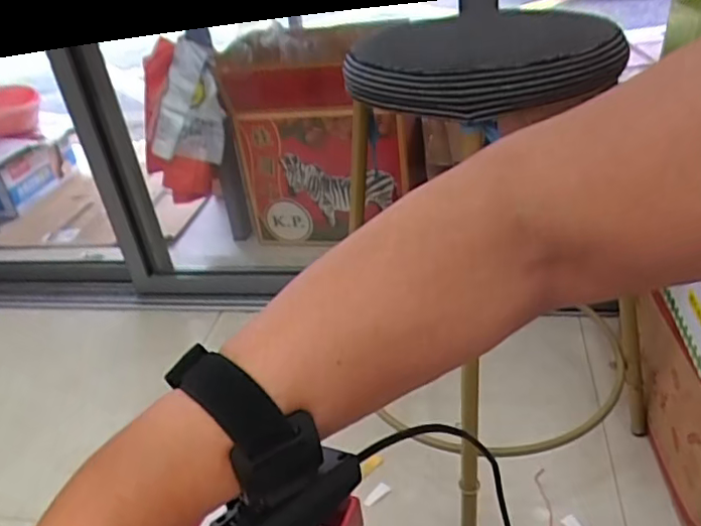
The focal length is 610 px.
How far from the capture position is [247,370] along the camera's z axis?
9.57 inches

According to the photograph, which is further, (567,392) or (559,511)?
(567,392)

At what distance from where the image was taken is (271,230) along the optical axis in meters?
1.654

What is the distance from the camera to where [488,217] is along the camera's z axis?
0.270 meters

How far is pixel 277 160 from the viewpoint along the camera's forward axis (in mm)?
1550

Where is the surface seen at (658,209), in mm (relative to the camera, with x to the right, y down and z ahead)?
(117, -21, 231)

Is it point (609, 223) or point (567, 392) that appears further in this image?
point (567, 392)

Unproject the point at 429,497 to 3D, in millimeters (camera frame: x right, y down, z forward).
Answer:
(121, 358, 925)

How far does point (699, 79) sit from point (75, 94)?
1244 millimetres

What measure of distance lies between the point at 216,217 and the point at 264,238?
0.249m

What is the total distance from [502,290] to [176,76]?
1.345m

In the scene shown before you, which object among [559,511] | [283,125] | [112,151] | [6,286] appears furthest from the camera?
[6,286]

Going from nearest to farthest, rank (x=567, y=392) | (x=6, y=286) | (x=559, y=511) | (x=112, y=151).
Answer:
1. (x=559, y=511)
2. (x=567, y=392)
3. (x=112, y=151)
4. (x=6, y=286)

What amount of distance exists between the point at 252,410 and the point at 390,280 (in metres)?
0.078

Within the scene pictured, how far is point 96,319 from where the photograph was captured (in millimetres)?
1397

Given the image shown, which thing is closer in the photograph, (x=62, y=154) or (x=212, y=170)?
(x=212, y=170)

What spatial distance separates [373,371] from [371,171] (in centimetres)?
111.4

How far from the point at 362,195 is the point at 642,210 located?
2.755 ft

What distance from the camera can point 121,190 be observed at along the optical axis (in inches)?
54.18

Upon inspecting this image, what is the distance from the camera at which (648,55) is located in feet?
5.047

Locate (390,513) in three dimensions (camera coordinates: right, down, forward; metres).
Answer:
(0.061, 0.383, 0.927)

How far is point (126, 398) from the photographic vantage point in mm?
1235

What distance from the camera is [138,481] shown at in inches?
8.72
